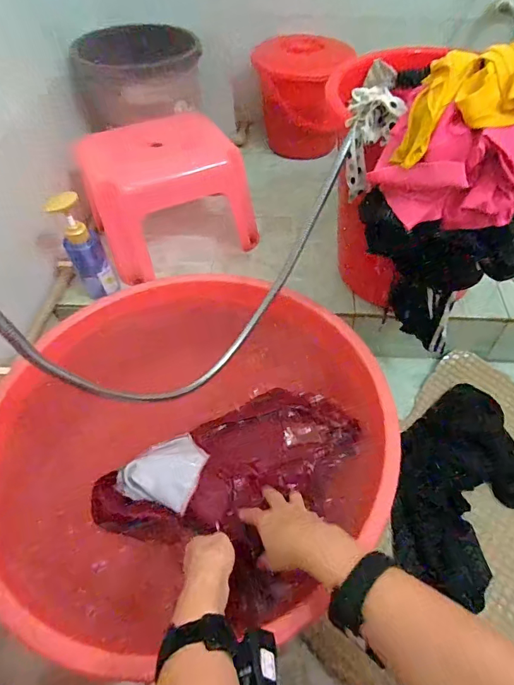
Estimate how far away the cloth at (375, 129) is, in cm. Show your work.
Opposite edges: (402, 99), (351, 199)
True span ≈ 14.6 cm
Apparent span = √((402 - 351)² + (199 - 99)²) = 112 px
Focal length ≈ 420 px
Depth = focal length · true span / apparent span = 420 · 14.6 / 112 = 54.8 cm
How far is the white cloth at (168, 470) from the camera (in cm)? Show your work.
Opposite edges: (188, 434), (159, 505)
True span ≈ 10.6 cm
Apparent span = √((188 - 159)² + (505 - 434)²) = 77 px
Depth = focal length · true span / apparent span = 420 · 10.6 / 77 = 57.8 cm
